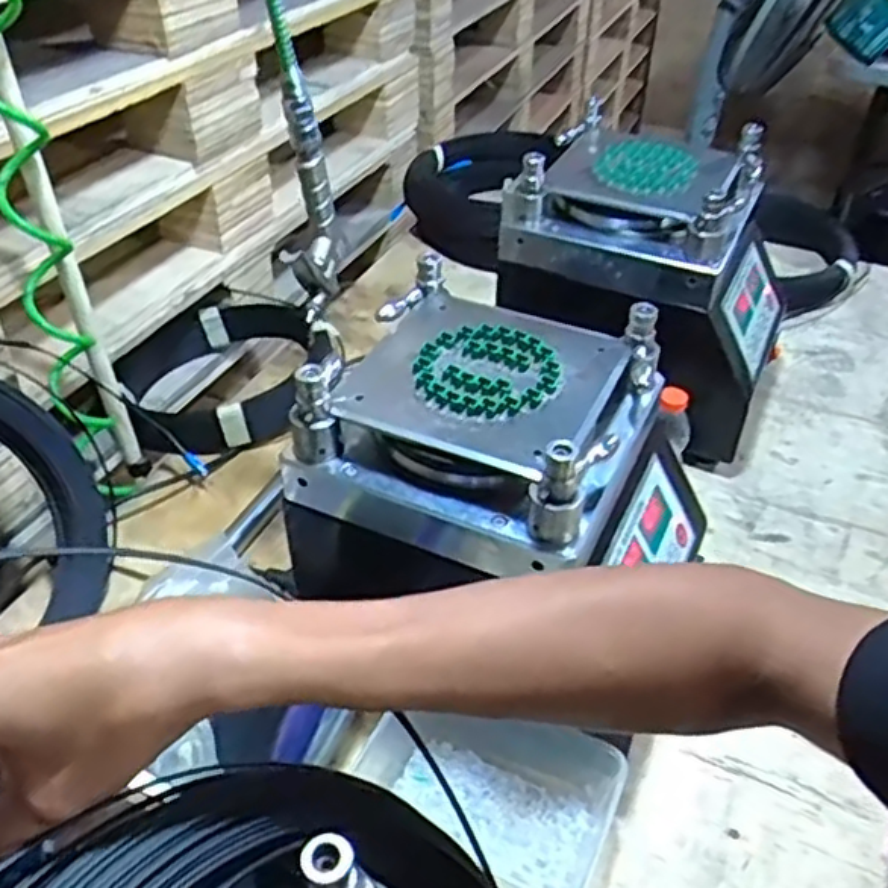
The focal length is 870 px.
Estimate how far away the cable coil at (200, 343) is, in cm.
102.5
